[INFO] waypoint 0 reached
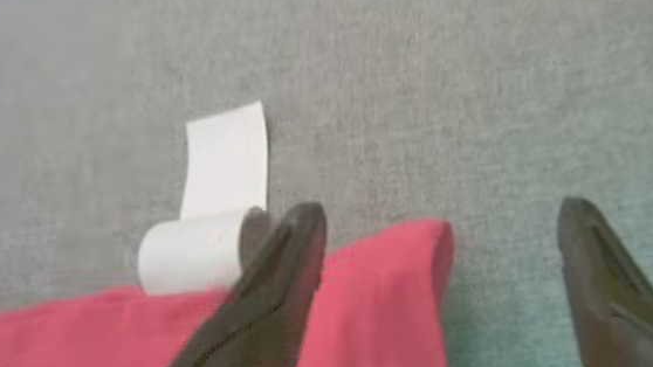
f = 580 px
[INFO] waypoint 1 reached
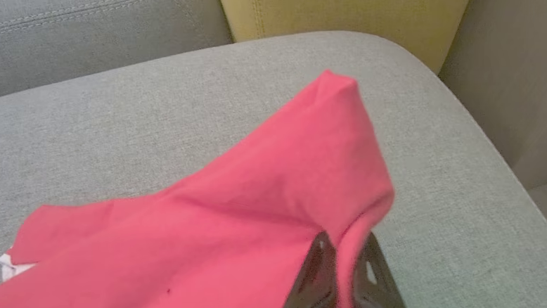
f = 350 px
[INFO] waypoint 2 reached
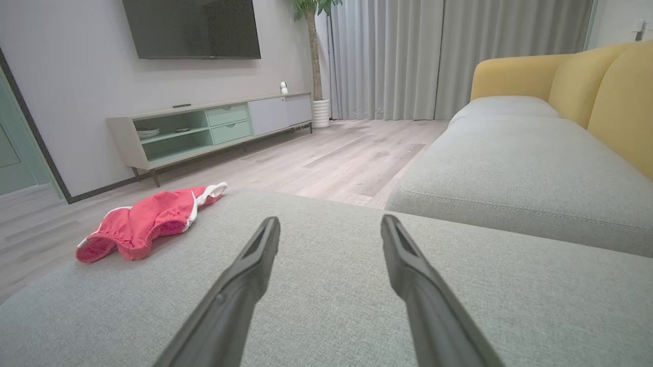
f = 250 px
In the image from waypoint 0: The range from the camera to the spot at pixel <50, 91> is 222 millimeters.
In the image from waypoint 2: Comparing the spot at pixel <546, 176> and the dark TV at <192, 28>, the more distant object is the dark TV at <192, 28>.
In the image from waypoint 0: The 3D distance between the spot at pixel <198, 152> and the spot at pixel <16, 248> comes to 64 millimeters.
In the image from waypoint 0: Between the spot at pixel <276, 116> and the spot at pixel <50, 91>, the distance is 94 millimeters.
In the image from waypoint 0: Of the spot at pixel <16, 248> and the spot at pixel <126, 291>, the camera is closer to the spot at pixel <126, 291>.
